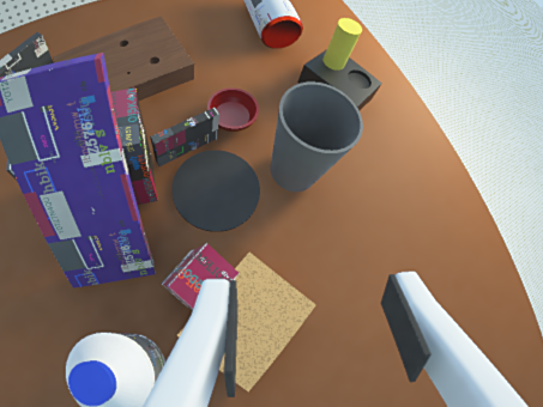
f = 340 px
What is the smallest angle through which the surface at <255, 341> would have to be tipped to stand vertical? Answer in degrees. 90
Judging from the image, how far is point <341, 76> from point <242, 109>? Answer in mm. 144
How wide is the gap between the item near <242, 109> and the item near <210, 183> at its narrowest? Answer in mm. 25
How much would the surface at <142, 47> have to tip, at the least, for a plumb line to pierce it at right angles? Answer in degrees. 0
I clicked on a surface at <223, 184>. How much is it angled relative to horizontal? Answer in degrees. 0
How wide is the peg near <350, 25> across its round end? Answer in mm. 32
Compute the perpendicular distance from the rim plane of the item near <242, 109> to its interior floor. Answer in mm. 17
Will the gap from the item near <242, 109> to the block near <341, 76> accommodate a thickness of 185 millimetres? No.
